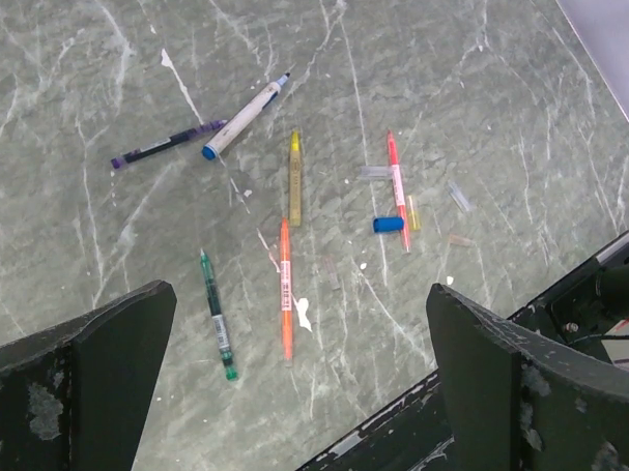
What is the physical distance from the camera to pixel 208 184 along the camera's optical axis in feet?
1.460

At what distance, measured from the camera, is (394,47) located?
0.564 meters

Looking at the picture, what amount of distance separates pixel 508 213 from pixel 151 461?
472 mm

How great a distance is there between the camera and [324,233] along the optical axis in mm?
471

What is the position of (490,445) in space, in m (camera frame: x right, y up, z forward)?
(0.038, -0.045, 0.094)

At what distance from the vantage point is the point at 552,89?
63.7 centimetres

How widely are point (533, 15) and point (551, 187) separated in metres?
0.278

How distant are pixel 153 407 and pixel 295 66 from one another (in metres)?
0.382

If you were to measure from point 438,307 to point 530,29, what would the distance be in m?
0.673

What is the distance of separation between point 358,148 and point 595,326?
0.362 metres

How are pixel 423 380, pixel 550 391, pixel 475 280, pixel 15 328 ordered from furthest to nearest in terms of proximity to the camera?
pixel 475 280
pixel 423 380
pixel 15 328
pixel 550 391

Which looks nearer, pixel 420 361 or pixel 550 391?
pixel 550 391

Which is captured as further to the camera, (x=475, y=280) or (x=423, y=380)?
(x=475, y=280)

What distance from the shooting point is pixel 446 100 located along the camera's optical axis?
569 millimetres

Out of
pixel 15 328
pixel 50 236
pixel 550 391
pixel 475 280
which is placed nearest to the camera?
pixel 550 391

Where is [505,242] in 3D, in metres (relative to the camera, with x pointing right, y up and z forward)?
(0.232, -0.009, 0.542)

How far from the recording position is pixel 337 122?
0.510m

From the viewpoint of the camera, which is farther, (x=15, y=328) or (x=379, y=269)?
(x=379, y=269)

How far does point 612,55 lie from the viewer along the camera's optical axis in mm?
705

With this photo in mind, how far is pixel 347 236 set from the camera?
1.568 ft

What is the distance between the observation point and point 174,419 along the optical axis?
38.4 centimetres

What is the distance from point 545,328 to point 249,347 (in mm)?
354

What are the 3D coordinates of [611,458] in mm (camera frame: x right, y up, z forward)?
(39, -29, 58)
